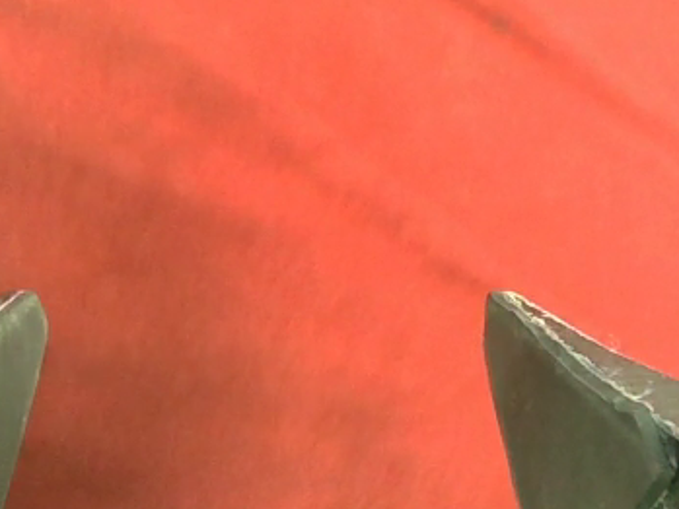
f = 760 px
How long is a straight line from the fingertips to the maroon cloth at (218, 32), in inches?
~3.9 inches
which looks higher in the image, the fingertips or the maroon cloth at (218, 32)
the maroon cloth at (218, 32)
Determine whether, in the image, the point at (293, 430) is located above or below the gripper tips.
below
